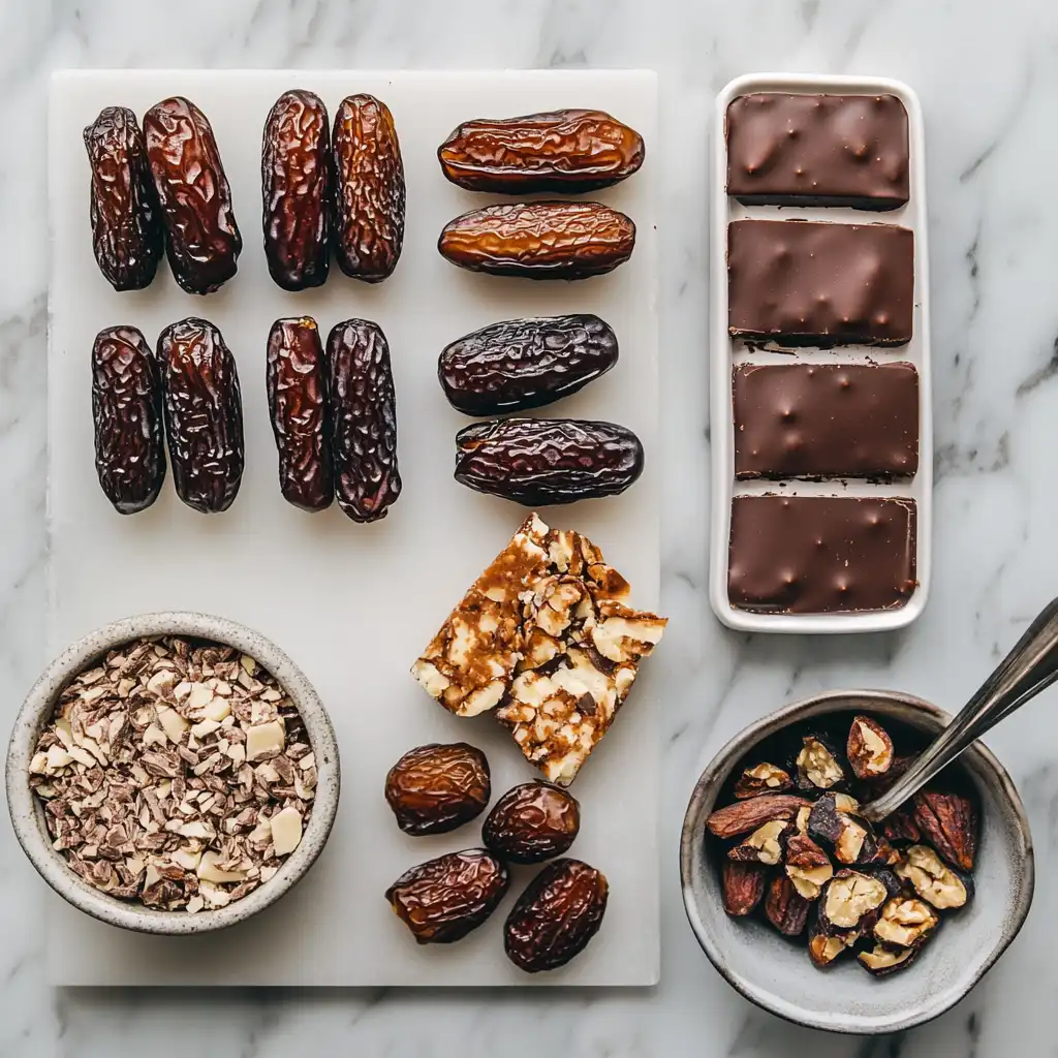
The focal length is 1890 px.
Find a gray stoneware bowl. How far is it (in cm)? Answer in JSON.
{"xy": [848, 979], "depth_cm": 41.8}
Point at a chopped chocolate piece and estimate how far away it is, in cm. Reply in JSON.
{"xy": [821, 554], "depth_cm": 43.7}
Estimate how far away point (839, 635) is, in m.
0.450
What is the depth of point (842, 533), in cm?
43.7
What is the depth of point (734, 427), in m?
0.438
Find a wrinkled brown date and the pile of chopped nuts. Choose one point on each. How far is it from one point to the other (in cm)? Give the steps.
Wrinkled brown date: at (540, 152), depth ≈ 43.0 cm
Pile of chopped nuts: at (176, 775), depth ≈ 41.5 cm
Offset across the image ≈ 16.1 cm
Depth offset = 43.0 - 41.5 = 1.5 cm
Straight-line distance = sqrt(offset across the image^2 + depth offset^2) = sqrt(16.1^2 + 1.5^2) = 16.2 cm
